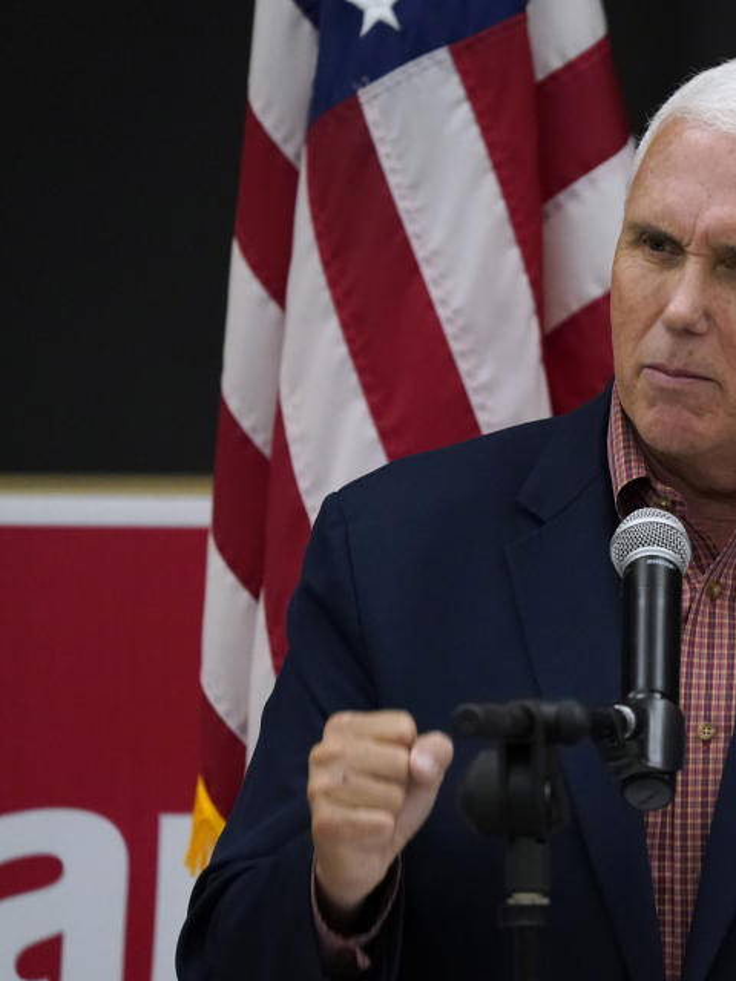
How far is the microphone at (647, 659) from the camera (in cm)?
667.7
